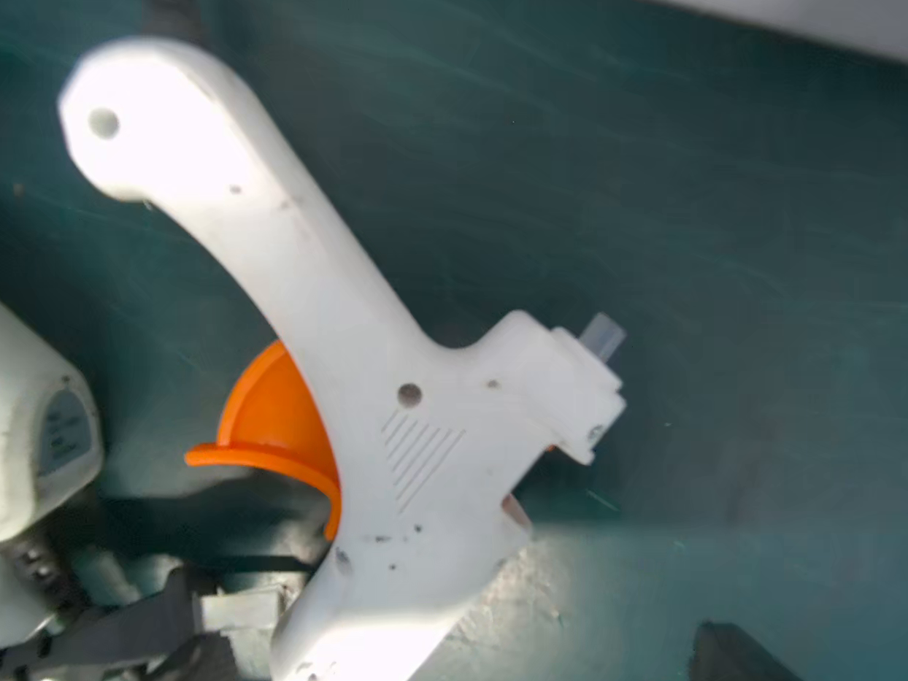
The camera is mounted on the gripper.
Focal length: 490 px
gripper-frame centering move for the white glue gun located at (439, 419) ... left by 0.8 cm and up by 4.5 cm
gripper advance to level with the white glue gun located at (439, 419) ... 1.6 cm
